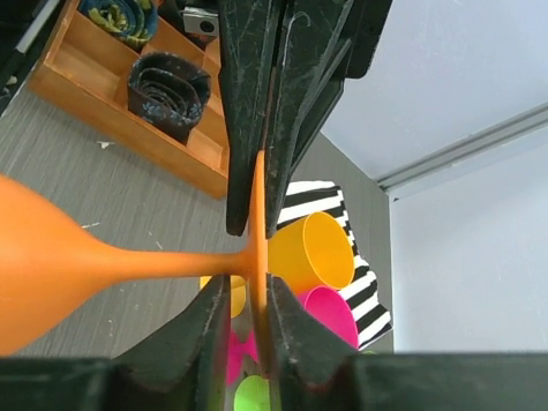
Which one is farther, camera-wise: pixel (34, 22) or pixel (339, 214)? Answer: Pixel (339, 214)
What's the additional depth of pixel (205, 179) compared with pixel (361, 372) (cm)? Answer: 53.4 cm
Depth of pixel (235, 184) from the viewer (cm)? Answer: 14.7 cm
pixel (81, 1) vs pixel (448, 58), which is further away Answer: Pixel (448, 58)
